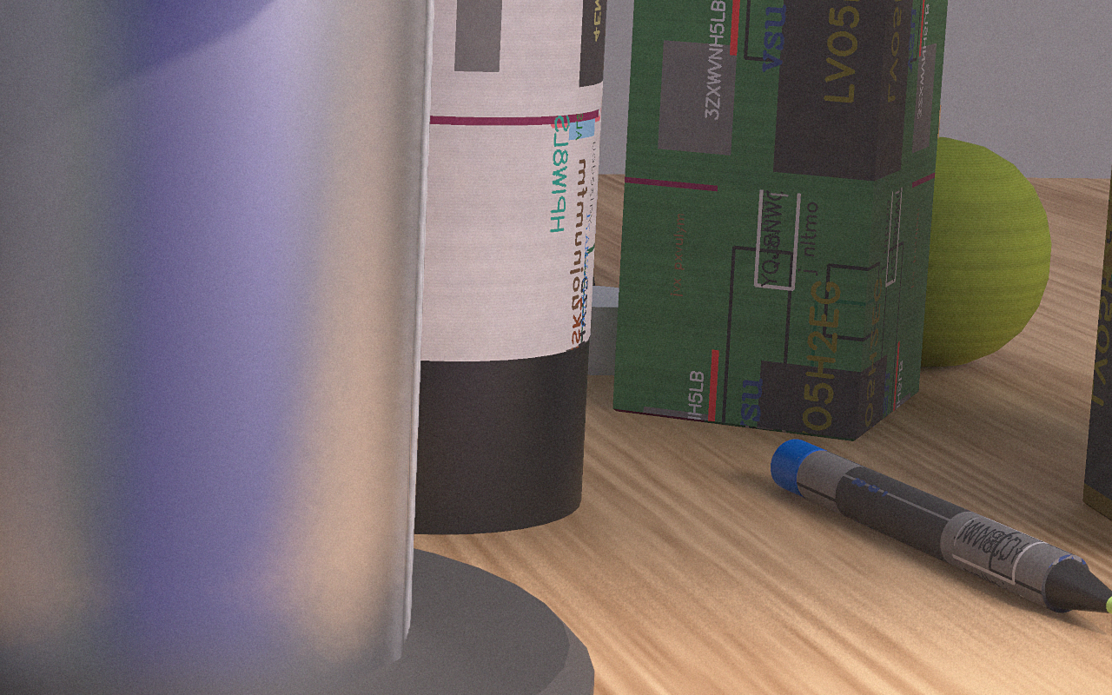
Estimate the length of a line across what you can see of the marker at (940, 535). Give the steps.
Actual size ≈ 1.2 cm
Edges: (932, 555), (955, 504)
Size in pixels = √((955 - 932)² + (555 - 504)²) = 56 px
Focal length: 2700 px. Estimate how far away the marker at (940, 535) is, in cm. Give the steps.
Depth = focal length × actual size / size in pixels = 2700 × 1.2 / 56 = 57.9 cm
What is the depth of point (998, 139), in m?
3.822
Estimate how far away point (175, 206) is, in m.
0.363
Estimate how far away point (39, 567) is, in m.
0.373
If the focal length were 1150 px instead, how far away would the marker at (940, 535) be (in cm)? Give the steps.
Depth = focal length × actual size / size in pixels = 1150 × 1.2 / 56 = 24.6 cm
